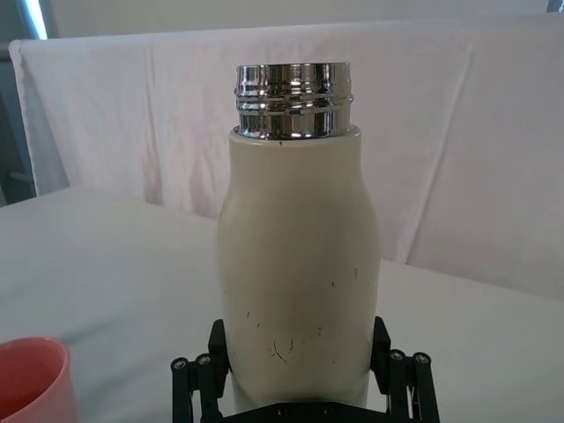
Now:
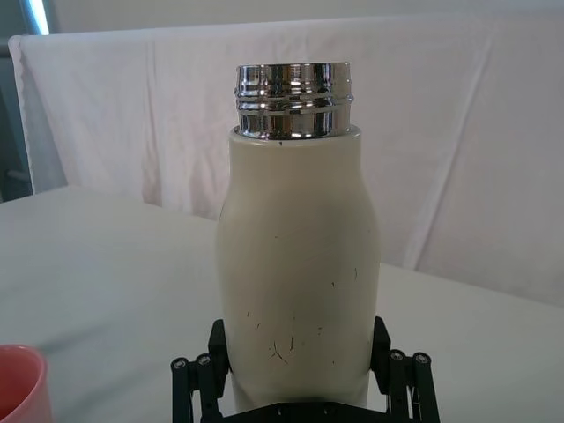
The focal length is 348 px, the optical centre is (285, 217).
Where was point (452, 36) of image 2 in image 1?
[437, 41]
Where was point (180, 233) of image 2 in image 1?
[181, 232]
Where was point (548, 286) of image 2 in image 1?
[531, 276]
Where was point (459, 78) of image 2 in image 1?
[444, 81]
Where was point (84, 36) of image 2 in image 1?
[83, 41]
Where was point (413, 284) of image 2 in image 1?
[403, 276]
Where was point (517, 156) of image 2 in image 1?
[500, 154]
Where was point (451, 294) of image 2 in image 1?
[439, 286]
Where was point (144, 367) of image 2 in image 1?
[153, 357]
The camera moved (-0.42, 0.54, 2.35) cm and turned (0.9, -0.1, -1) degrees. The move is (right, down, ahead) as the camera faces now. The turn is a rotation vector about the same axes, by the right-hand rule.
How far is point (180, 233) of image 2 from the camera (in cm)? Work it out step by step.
Same point in image 1: (181, 232)
Lens distortion: small
Corrected for the turn = (181, 232) rotated by (-0.9, 0.1, 1) degrees = (181, 236)
Parallax in y = 236 - 233 = 3 px, too small to triangulate
Depth by eye ≈ 54.3 cm
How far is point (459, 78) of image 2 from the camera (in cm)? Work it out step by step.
Same point in image 1: (444, 81)
Lens distortion: small
Corrected for the turn = (444, 81) rotated by (-0.9, 0.1, 1) degrees = (446, 90)
Parallax in x = 446 - 459 = -13 px
Pixels from centre = 446 - 285 = 161 px
Depth = (focal length × move right - pixels from centre × move ahead) / parallax = (348 × (-0.42) - 161 × 2.35) / (-13) = (-146.16 - 378.35) / (-13) = -524.51 / (-13) = 40.3 cm
